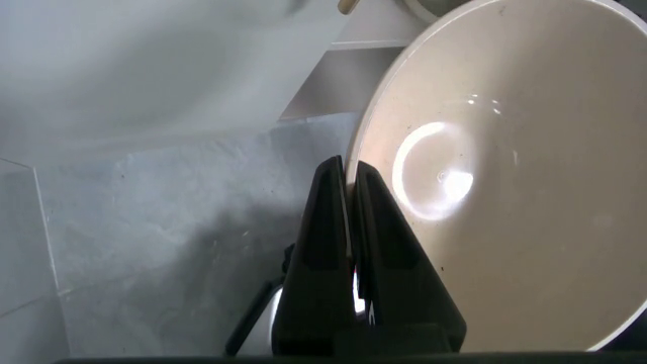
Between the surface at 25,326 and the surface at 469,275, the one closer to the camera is the surface at 469,275.
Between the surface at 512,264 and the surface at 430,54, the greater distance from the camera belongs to the surface at 512,264.
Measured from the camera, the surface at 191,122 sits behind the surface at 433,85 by 34 centimetres.
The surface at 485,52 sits 14 centimetres from the camera.
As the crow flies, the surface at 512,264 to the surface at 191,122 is 45 centimetres.
